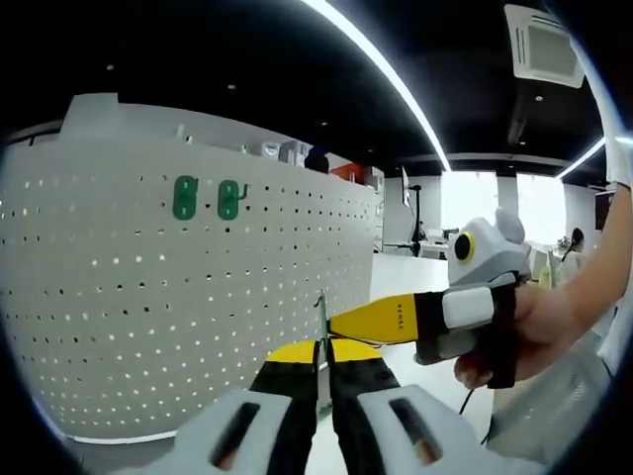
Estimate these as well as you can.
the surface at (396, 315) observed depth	10.2 centimeters
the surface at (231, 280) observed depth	22.7 centimeters
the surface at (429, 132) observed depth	276.3 centimeters
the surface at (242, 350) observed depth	24.1 centimeters
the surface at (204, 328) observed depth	20.0 centimeters
